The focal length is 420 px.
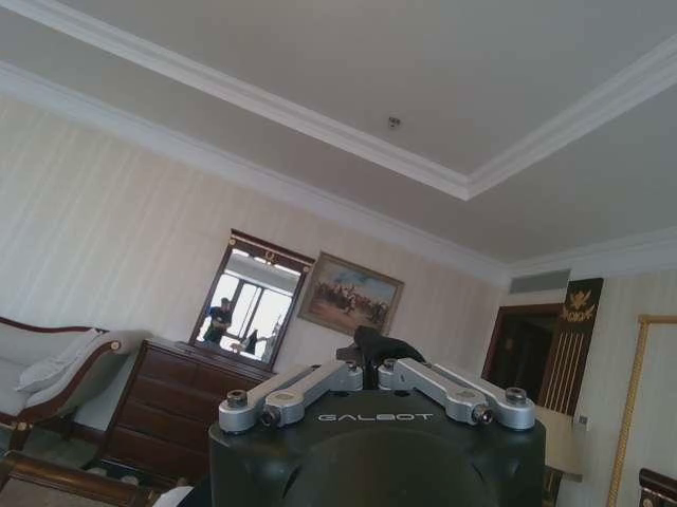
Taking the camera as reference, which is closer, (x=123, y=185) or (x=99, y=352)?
(x=99, y=352)

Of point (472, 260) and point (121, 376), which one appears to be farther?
point (472, 260)

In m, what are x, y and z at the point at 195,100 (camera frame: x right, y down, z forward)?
(-0.978, -1.074, 2.808)

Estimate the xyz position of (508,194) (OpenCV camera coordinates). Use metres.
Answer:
(1.072, -0.411, 2.648)

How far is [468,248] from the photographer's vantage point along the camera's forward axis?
387.8 cm

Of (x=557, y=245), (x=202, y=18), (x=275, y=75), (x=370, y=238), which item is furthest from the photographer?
(x=370, y=238)

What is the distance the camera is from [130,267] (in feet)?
10.935

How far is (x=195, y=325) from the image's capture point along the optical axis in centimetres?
334.4

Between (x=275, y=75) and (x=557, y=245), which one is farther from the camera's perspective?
(x=557, y=245)

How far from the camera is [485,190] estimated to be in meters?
2.668

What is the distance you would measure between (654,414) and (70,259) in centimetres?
397.5

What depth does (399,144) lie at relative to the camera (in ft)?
8.948

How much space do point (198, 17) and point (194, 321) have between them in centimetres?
218.9

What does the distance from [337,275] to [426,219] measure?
2.943ft

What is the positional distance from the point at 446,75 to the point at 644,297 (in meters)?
1.747

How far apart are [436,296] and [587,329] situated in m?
1.320

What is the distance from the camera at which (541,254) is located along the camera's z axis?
3411 mm

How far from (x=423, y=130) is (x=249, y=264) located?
1.790 m

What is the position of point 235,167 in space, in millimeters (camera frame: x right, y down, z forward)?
(-905, -798, 3610)

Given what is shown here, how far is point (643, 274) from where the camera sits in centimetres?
248.7

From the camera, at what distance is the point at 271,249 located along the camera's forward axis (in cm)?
348.4

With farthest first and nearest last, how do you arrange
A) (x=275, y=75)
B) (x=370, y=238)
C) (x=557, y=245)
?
(x=370, y=238) > (x=557, y=245) > (x=275, y=75)

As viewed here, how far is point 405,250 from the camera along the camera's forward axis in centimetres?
380.9
